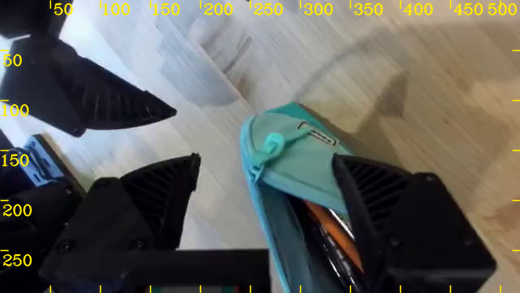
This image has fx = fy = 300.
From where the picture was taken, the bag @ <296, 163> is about 22.0 cm away.
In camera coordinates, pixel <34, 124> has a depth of 44.1 cm.
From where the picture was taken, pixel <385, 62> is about 25.0 cm away.
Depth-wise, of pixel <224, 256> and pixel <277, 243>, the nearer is pixel <224, 256>.
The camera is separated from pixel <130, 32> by 34.0 cm.
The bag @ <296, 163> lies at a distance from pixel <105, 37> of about 29.0 cm.
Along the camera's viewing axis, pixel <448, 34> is 22.9 cm out.
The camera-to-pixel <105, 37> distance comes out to 35.5 cm.
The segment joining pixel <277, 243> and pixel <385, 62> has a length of 17.1 cm.
